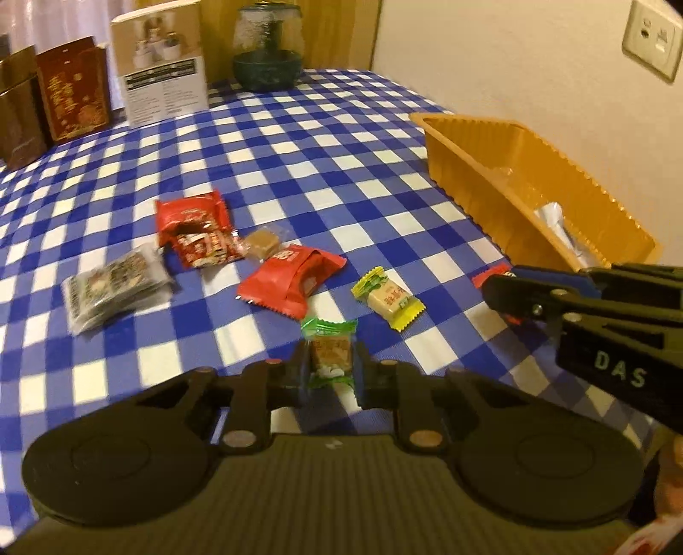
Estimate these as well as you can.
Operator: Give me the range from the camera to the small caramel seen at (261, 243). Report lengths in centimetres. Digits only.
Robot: 23.1
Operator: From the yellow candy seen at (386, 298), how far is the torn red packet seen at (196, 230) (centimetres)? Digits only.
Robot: 15.5
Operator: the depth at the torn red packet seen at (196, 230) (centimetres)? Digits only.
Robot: 23.7
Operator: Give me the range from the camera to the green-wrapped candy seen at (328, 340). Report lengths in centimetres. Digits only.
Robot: 14.6
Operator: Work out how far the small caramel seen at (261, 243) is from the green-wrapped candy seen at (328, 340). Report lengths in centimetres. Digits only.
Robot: 11.2
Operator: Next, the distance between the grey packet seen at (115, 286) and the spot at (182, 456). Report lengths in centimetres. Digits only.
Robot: 18.0
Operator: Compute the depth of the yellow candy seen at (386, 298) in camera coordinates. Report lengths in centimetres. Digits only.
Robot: 20.8
